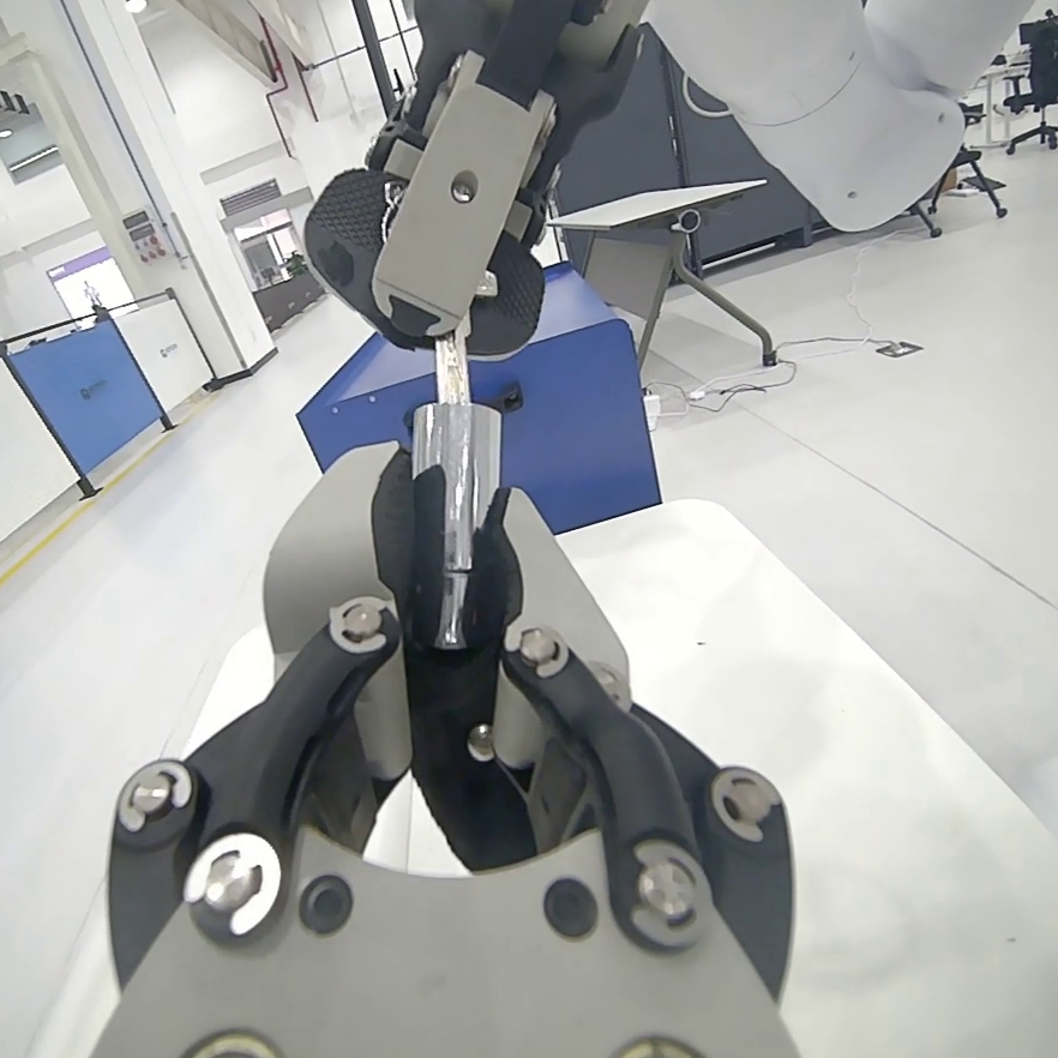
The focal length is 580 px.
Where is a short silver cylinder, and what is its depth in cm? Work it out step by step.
Pixel: (456, 440)
Edges: (457, 403), (457, 648)
Span in pixels = 648 − 403 = 245 px
Real span ≈ 5.1 cm
Depth = focal length × real span / span in pixels = 580 × 5.1 / 245 = 12.1 cm
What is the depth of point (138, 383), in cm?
495.5
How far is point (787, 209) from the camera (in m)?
3.84
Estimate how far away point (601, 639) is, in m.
0.09
